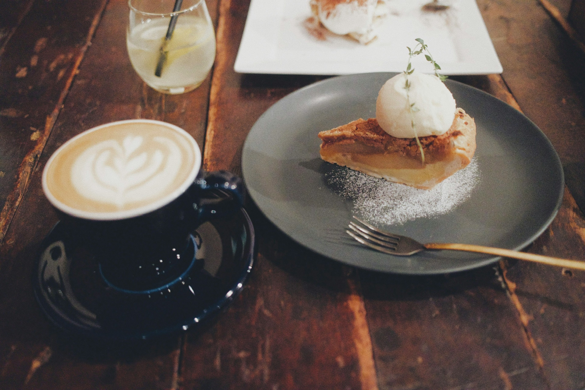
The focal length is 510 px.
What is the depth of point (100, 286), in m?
0.329
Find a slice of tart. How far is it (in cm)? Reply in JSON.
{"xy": [401, 151], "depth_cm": 42.3}
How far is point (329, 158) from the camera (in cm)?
42.9
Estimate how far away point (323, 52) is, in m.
0.563
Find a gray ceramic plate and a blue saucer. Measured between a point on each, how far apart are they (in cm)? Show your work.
Gray ceramic plate: at (326, 213), depth ≈ 37.7 cm
Blue saucer: at (143, 310), depth ≈ 31.6 cm
Difference in the image plane ≈ 13.2 cm
Depth difference = 37.7 - 31.6 = 6.1 cm
Total distance = √(difference in the image plane² + depth difference²) = √(13.2² + 6.1²) = 14.5 cm
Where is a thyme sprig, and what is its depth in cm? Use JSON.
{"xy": [408, 85], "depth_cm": 40.0}
